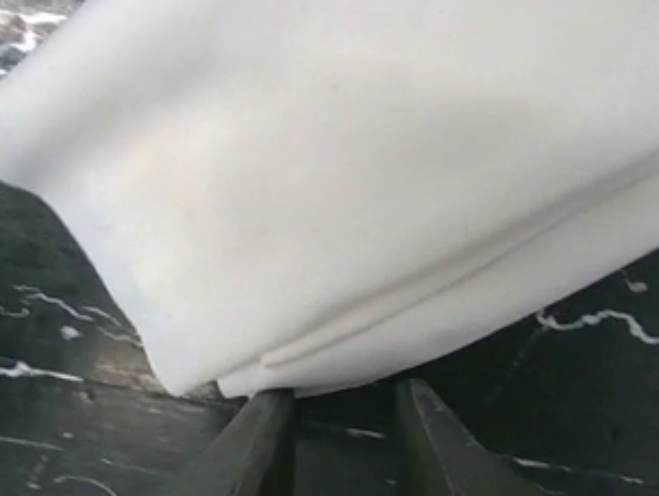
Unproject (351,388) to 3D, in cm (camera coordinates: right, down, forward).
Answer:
(0.4, 2.5, 15.1)

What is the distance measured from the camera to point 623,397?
0.495 ft

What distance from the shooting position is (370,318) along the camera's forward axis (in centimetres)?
14.0

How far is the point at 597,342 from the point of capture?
0.484 feet

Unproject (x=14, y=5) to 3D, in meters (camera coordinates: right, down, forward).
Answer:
(-0.048, -0.037, 0.131)

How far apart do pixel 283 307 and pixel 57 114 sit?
4.6cm

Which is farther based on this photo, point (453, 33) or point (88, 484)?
point (88, 484)

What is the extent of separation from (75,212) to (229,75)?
3.4 cm

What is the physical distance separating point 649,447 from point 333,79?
0.290 feet

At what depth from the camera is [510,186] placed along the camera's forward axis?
0.132 meters

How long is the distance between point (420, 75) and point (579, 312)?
50 mm

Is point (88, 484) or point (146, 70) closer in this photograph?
point (146, 70)

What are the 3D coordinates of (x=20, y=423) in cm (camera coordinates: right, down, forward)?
(-5.6, 3.2, 15.4)

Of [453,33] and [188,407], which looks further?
[188,407]

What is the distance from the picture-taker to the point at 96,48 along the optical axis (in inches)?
4.99

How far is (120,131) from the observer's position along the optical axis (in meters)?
0.134

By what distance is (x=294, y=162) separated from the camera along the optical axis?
134 mm

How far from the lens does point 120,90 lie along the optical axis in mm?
130

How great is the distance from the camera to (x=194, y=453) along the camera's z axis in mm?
155

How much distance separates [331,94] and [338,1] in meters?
0.014

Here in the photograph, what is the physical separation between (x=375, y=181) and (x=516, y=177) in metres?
0.022
